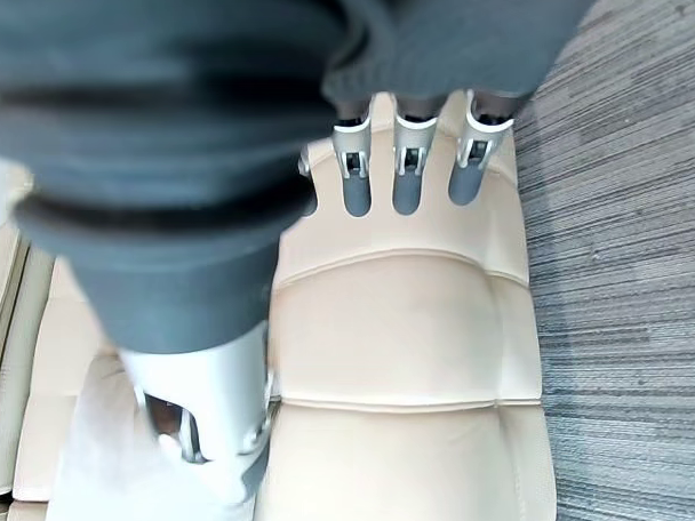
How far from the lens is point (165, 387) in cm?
6.4

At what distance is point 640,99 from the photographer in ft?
2.064

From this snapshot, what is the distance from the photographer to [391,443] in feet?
1.264

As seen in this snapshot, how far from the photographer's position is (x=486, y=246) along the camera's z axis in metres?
0.555

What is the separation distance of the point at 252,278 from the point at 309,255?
457mm

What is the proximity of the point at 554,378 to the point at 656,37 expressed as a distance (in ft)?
1.971

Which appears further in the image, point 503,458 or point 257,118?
point 503,458

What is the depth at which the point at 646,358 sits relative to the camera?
0.542 meters

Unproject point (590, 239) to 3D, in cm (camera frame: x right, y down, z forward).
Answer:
(41.4, -3.5, 63.1)

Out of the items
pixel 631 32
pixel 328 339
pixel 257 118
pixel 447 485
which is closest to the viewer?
pixel 257 118

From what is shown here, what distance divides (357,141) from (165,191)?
9.6 cm

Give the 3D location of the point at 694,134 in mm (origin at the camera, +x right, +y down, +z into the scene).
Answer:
(526, -191, 567)

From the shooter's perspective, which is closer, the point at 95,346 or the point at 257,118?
the point at 257,118

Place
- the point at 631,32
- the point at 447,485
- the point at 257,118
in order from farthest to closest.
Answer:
1. the point at 631,32
2. the point at 447,485
3. the point at 257,118

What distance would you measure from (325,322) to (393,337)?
96 mm

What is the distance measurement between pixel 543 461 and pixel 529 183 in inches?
19.49

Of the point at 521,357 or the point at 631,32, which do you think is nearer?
the point at 521,357

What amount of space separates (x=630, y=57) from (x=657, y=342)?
487mm

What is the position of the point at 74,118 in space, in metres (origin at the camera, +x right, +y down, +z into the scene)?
(-0.032, -0.017, 0.043)

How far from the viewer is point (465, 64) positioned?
2.59 inches

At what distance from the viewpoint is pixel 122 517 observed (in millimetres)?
502

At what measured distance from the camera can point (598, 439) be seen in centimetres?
55.5

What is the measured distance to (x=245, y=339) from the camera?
0.217 ft
